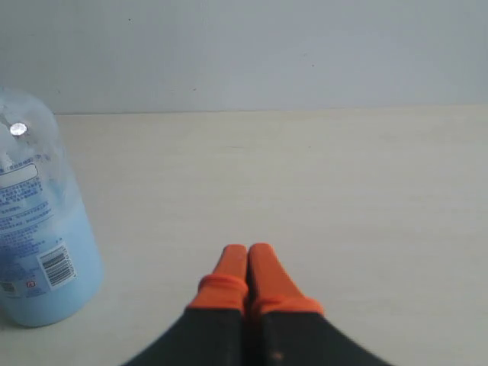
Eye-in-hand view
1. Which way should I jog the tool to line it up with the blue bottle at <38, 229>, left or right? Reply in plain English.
To reach the blue bottle at <38, 229>, the hand has to go left.
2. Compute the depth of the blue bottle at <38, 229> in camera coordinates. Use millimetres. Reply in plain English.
In this image, the depth of the blue bottle at <38, 229> is roughly 273 millimeters.
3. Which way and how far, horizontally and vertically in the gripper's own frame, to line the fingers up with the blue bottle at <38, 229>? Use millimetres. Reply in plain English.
To center the blue bottle at <38, 229> on the tool axis, the gripper moves 147 millimeters to the left and 64 millimeters down.
